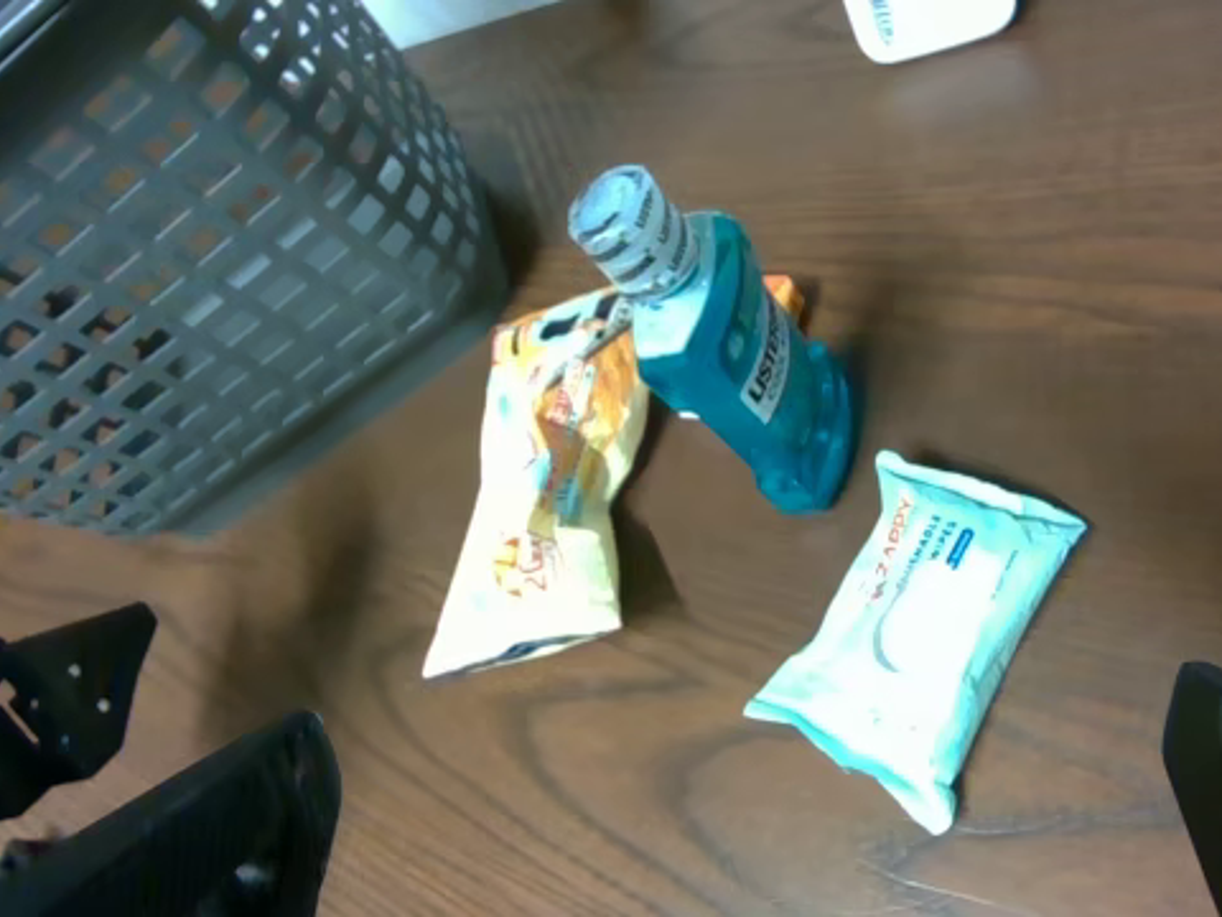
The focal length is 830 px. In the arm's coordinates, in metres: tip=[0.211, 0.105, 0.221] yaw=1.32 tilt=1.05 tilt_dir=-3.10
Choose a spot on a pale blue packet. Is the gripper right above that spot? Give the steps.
Pale blue packet: pixel (887, 689)
Spot straight below the gripper: (1039, 891)
Gap right in the image ≈ -0.036 m
Gap up in the image ≈ 0.065 m
Image right, in the arm's axes = (cos(yaw), sin(yaw)) = (cos(1.32), sin(1.32)) = (0.248, 0.969)
Image up, in the arm's axes = (-sin(yaw), cos(yaw)) = (-0.969, 0.248)
Move = gap right × image right + gap up × image up = -0.036 × (0.248, 0.969) + 0.065 × (-0.969, 0.248) = (-0.072, -0.019) m
New position = tip + move = (0.211, 0.105) + (-0.072, -0.019) = (0.139, 0.086) m
Length of the move = √((-0.072)² + (-0.019)²) = 0.074 m
Lined up (within 0.02 m)? 0.074 ≥ 0.02, so no
